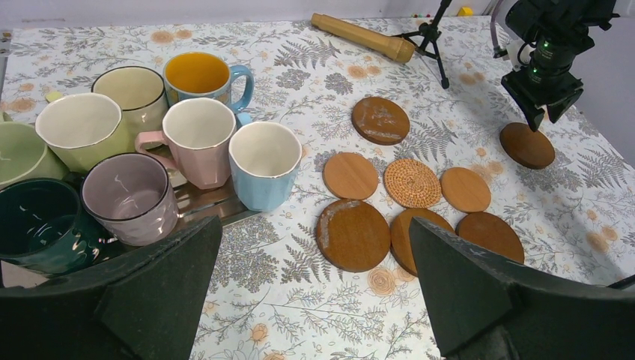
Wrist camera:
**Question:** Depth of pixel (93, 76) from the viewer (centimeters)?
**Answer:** 53.5

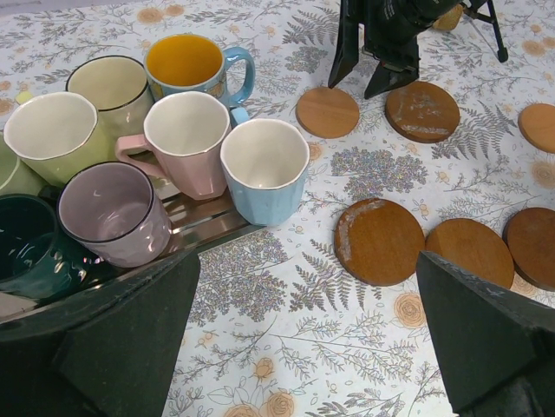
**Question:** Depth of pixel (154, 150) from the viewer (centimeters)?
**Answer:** 37.6

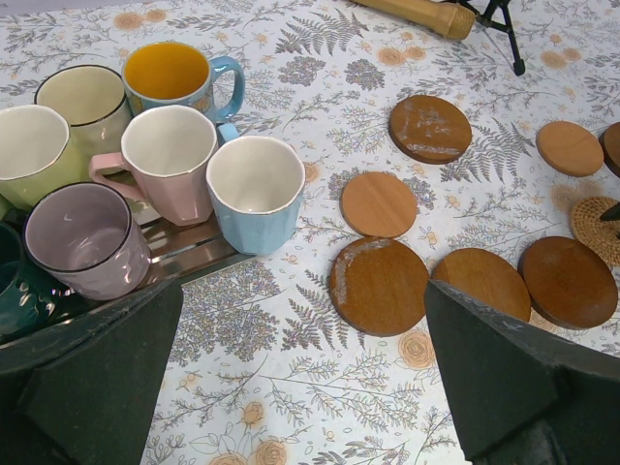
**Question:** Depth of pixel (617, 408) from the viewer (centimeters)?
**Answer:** 5.8

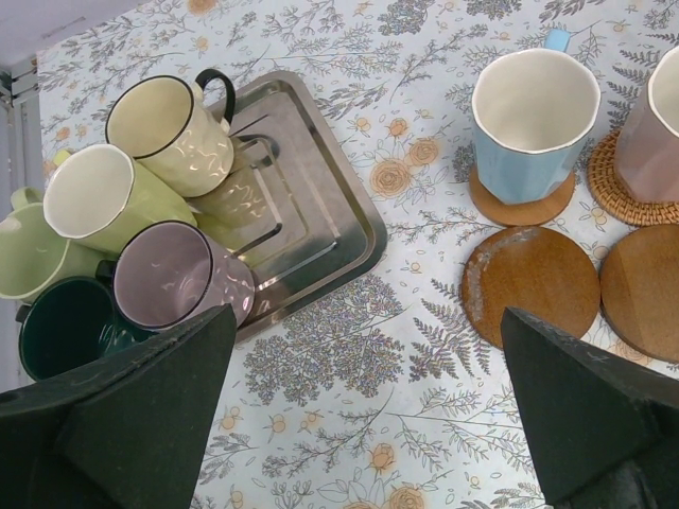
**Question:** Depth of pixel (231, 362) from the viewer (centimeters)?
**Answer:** 42.2

